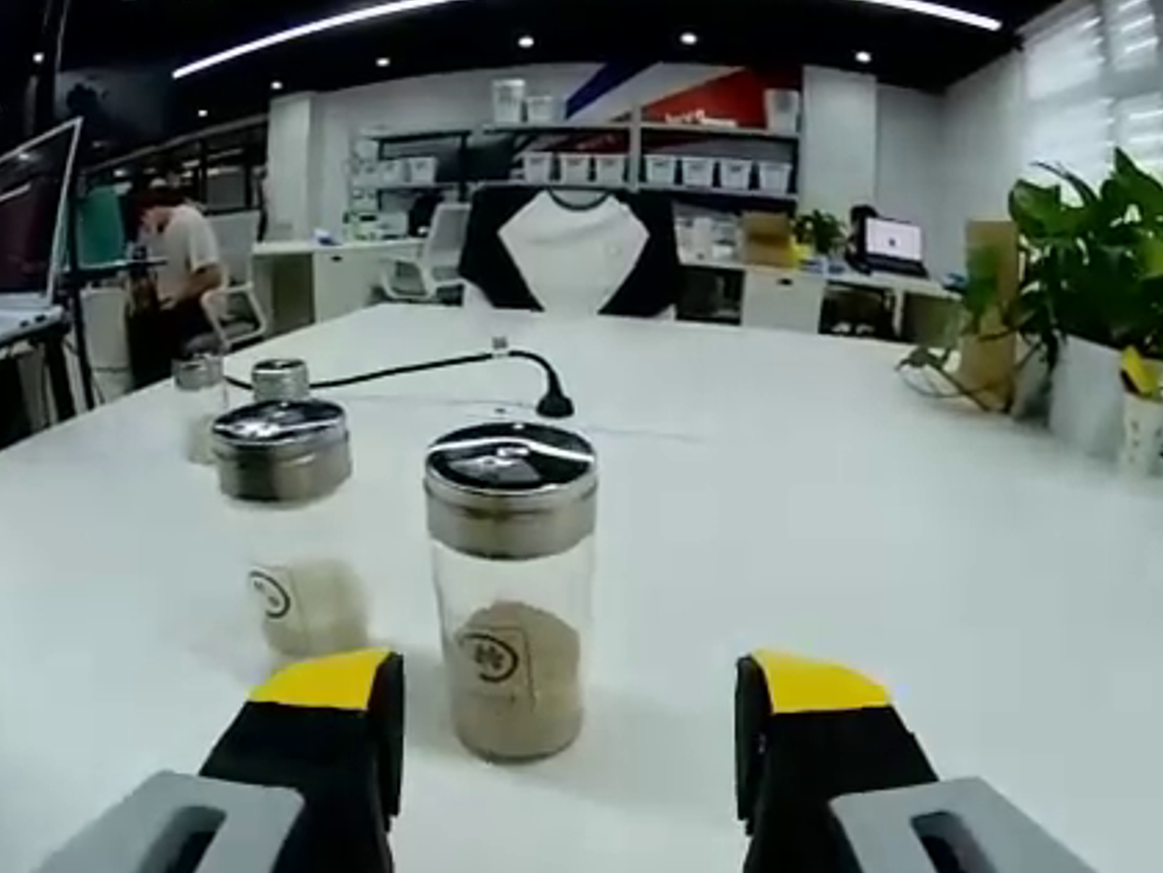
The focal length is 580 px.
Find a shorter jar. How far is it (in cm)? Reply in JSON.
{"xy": [509, 482], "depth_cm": 16.1}
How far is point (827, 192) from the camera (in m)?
4.432
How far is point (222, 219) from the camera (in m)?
2.203
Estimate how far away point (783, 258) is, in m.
2.686
